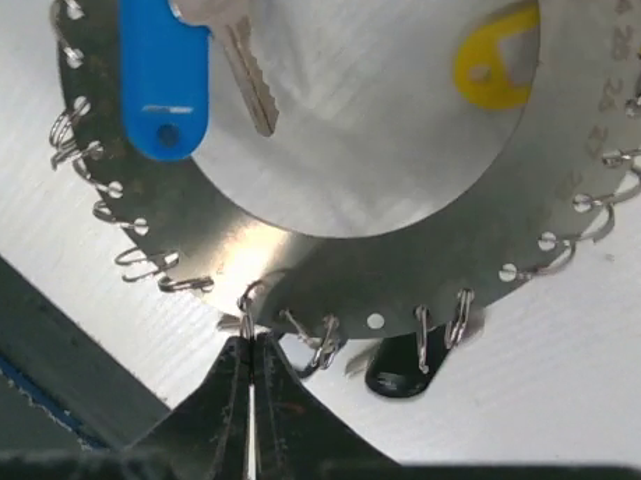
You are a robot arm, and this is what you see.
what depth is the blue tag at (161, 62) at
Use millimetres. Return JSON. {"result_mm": 133}
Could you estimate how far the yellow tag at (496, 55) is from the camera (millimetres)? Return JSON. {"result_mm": 157}
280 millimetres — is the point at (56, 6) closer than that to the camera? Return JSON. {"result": true}
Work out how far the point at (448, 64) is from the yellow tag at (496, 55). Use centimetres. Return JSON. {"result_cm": 1.2}
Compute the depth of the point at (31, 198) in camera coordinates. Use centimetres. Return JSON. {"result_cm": 21.8}
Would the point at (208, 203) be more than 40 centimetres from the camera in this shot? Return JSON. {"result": false}
